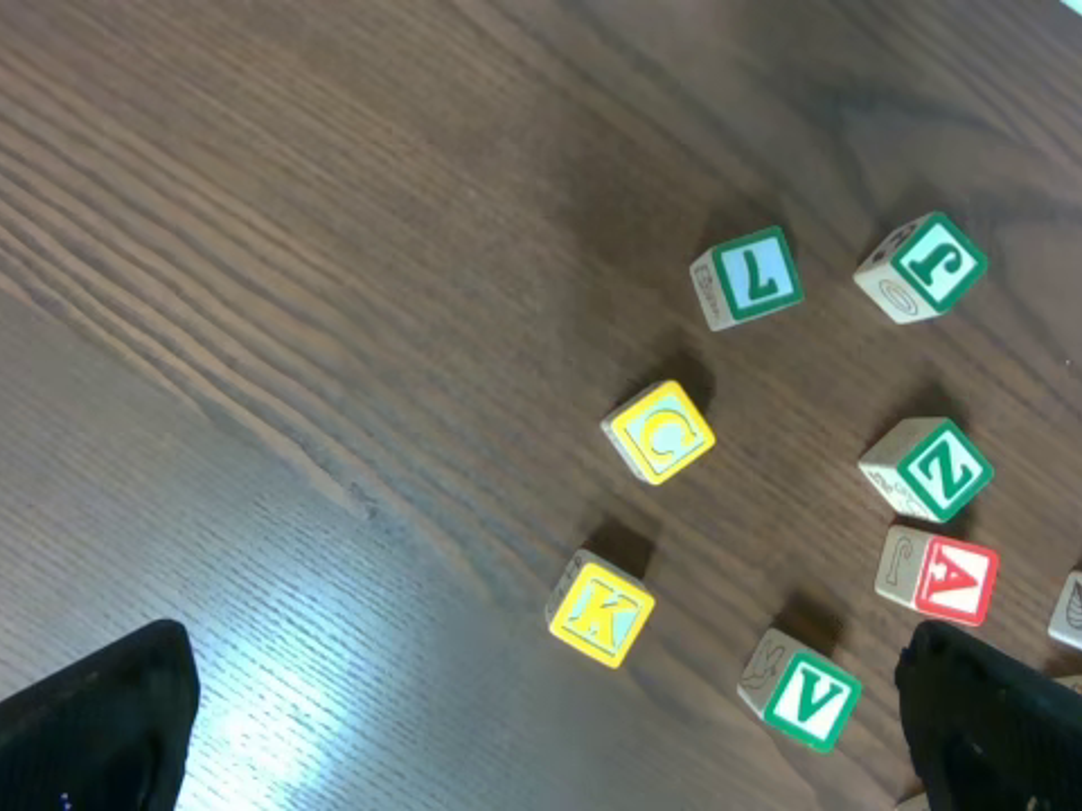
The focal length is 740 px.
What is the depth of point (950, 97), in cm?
31.9
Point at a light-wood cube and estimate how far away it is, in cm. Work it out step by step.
Pixel: (745, 271)
Opposite edges: (697, 295), (791, 263)
Apparent size = sqrt((791 - 697)^2 + (295 - 263)^2) = 99 px
Real size: about 3.8 cm
Depth = focal length * real size / apparent size = 740 * 3.8 / 99 = 28.4 cm
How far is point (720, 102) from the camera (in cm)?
31.3
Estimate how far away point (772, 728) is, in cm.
30.4
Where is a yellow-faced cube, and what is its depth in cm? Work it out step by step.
Pixel: (659, 431)
Opposite edges: (622, 457), (694, 407)
Apparent size = sqrt((694 - 622)^2 + (457 - 407)^2) = 88 px
Real size: about 3.3 cm
Depth = focal length * real size / apparent size = 740 * 3.3 / 88 = 27.8 cm
